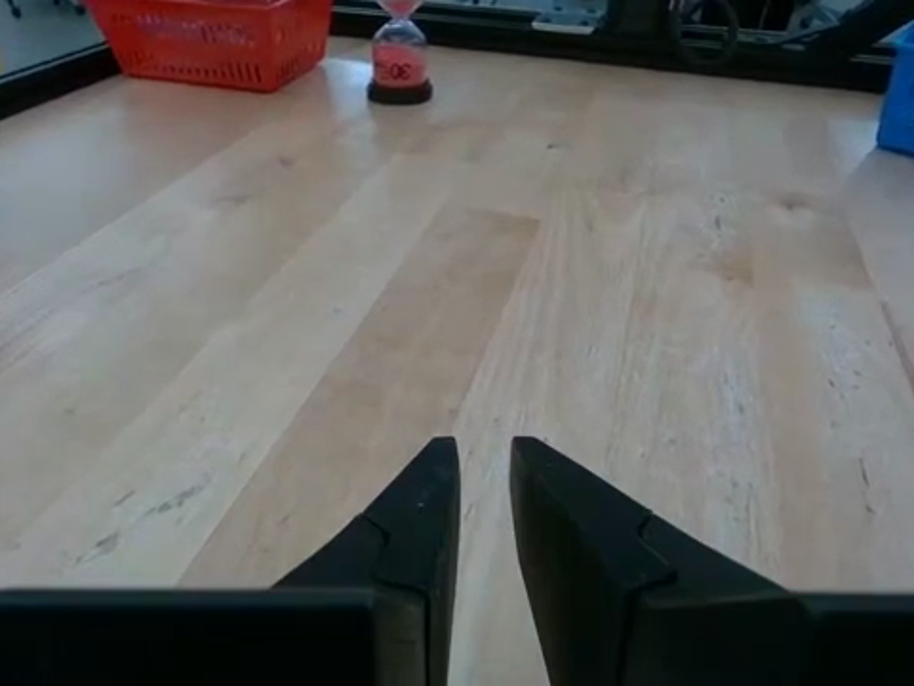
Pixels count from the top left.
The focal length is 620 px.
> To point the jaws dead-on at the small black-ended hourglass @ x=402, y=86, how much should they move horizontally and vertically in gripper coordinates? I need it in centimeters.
left 2.4cm and up 8.0cm
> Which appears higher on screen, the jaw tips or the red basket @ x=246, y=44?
the red basket @ x=246, y=44
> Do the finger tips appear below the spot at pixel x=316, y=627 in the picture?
no
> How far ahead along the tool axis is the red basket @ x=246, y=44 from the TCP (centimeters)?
approx. 35.8cm
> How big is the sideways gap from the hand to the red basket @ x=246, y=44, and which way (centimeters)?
left 12.9cm
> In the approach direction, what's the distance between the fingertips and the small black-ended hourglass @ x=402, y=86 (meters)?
approx. 0.347m
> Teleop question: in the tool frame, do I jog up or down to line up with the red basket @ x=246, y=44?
up
